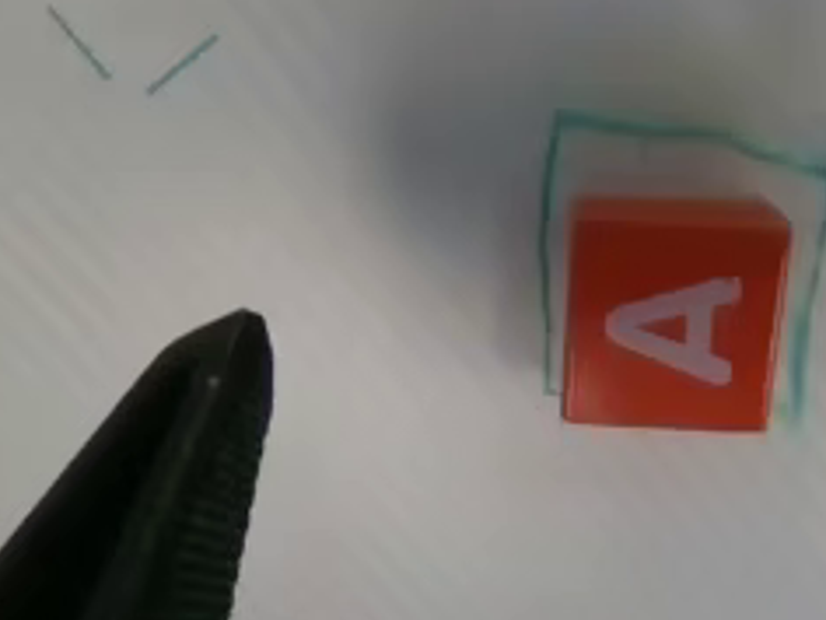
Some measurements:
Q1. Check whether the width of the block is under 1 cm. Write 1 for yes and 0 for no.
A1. 0

